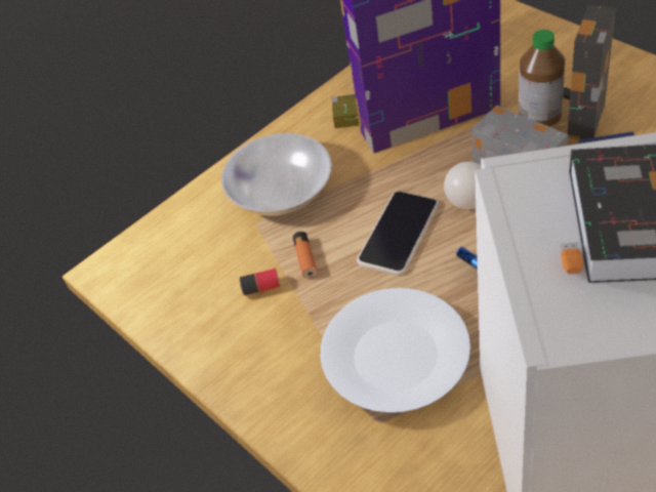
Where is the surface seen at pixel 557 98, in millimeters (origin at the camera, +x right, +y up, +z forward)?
(331, 212, 1282)

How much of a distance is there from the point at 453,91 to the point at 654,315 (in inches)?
26.85

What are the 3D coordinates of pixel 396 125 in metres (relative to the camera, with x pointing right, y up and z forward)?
(0.100, 0.177, 1.307)

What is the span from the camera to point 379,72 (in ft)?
4.030

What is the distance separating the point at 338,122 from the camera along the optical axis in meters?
1.372

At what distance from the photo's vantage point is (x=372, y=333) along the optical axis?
110.8 cm

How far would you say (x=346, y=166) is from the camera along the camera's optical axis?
1321 mm

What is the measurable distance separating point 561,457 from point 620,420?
0.068 metres

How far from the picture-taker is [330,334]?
1097 millimetres

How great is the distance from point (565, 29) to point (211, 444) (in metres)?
1.261

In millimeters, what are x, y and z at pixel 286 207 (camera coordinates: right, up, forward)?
(-57, 53, 1221)

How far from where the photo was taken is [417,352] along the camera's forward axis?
1080 mm

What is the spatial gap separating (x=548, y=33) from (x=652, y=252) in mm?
628

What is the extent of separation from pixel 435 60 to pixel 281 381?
50.0 centimetres

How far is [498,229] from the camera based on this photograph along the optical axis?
0.761 meters

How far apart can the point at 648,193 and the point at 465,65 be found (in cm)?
59.1

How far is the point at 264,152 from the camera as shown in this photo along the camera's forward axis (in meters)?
1.331

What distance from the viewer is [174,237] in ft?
4.183
